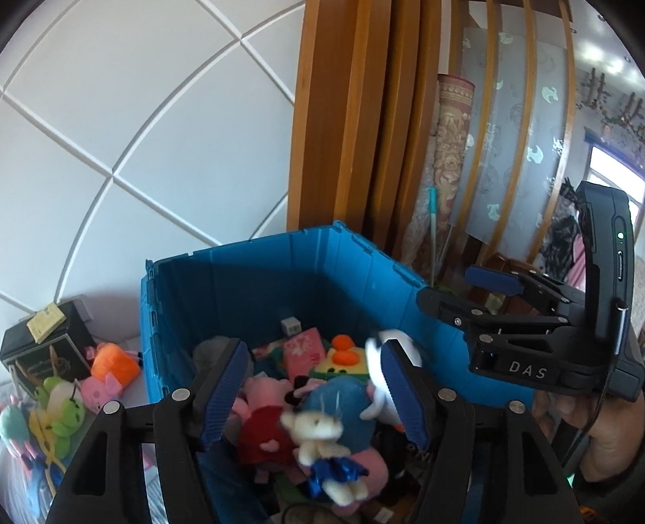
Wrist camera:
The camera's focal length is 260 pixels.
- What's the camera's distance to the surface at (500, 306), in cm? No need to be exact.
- ~85 centimeters
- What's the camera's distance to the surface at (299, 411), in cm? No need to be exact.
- ~30 centimeters
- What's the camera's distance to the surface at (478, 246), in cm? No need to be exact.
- ~126 centimeters
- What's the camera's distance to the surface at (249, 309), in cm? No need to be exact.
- ~53 centimeters
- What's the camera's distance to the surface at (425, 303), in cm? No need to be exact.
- ~16 centimeters
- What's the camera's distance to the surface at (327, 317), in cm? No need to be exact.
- ~62 centimeters
